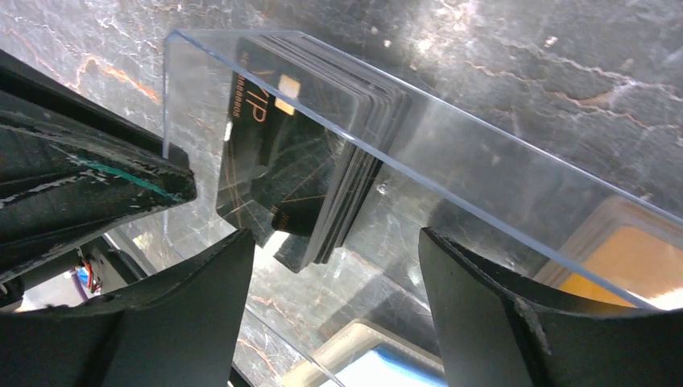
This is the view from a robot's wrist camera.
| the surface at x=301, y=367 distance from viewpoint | 25cm |
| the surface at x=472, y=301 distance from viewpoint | 9cm |
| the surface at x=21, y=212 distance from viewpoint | 11cm |
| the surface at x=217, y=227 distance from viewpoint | 24cm |
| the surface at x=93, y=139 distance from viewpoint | 11cm |
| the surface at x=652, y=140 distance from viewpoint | 10cm |
